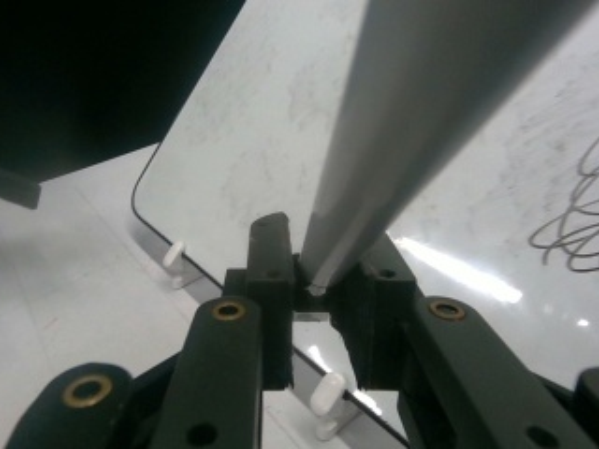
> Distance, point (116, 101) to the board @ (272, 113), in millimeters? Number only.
378
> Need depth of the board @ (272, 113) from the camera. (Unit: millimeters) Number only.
316
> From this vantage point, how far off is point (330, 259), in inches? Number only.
3.0
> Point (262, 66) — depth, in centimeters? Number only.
34.5
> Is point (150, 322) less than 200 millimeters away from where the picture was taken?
nope
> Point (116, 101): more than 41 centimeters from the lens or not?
yep
